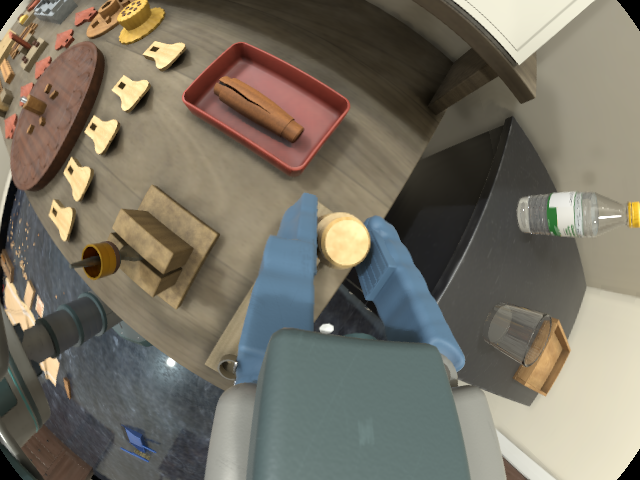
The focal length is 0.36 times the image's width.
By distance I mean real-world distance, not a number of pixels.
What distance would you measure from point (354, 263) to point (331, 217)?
1.08 inches

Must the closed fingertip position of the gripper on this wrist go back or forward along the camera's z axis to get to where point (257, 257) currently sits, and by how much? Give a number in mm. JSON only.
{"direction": "forward", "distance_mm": 87}

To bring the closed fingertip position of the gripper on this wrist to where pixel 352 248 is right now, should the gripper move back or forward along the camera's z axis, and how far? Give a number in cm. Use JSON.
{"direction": "back", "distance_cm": 4.0}

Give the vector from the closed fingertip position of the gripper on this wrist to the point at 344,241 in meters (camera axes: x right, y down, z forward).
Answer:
(0.017, 0.016, -0.041)

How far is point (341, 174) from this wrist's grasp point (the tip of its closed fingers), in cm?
11.6

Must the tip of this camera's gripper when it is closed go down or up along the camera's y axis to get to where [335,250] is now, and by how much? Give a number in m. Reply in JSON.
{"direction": "down", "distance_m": 0.020}

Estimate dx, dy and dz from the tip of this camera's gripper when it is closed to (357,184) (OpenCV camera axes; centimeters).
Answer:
(4.7, -4.7, 10.0)

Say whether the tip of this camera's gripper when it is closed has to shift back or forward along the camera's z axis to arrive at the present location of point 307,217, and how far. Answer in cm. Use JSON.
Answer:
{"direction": "back", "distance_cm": 3.5}

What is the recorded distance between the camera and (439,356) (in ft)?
0.112

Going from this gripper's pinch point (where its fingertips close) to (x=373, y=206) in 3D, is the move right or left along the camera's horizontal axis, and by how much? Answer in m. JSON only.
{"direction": "right", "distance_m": 0.066}

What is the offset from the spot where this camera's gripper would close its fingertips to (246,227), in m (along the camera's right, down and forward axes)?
(-0.072, 0.002, 0.083)

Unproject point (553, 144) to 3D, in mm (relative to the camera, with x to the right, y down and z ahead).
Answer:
(446, -183, 248)

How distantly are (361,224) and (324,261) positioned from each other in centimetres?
2.8

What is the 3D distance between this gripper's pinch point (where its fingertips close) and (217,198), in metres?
0.132

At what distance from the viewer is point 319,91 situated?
216 mm

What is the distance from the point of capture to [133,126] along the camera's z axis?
0.652ft

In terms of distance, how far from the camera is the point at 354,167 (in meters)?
0.248

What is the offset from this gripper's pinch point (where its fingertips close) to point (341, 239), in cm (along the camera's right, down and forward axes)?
(1.6, 1.5, -4.2)

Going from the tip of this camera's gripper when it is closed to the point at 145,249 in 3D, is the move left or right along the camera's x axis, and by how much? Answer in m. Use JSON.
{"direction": "left", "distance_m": 0.143}

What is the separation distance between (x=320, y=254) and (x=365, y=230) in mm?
27
